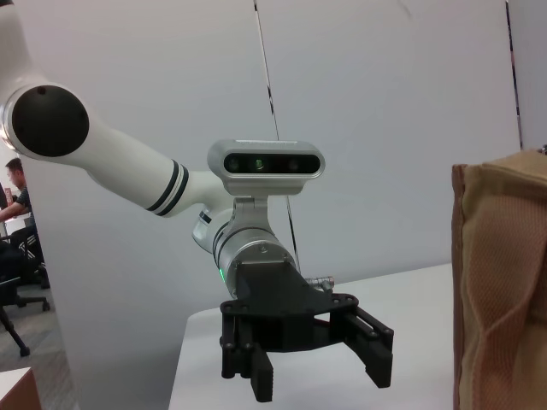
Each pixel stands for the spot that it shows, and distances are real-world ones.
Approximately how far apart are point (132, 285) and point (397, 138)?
502 millimetres

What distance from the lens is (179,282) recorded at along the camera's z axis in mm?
852

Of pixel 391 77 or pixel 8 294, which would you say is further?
pixel 8 294

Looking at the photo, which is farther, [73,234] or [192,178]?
[73,234]

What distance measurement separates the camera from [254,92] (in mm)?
832

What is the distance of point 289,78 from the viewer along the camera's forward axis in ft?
2.74

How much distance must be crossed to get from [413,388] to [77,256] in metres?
0.55

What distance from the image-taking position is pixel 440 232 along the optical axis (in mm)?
910

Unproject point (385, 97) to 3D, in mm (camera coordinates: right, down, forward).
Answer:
(175, -180, 862)

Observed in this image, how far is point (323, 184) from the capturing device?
2.859 feet

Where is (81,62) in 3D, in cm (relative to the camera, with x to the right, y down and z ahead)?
(-30.0, -21.8, 79.4)

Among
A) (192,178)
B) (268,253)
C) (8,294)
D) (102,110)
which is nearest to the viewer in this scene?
(268,253)

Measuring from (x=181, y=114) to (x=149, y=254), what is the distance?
0.23m

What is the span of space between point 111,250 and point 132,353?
175 mm

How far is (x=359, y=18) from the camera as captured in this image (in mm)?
837

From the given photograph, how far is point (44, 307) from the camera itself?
11.417 ft

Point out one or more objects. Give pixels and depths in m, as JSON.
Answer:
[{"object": "office chair", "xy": [14, 289], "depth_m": 3.524}]

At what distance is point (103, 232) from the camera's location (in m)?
0.83
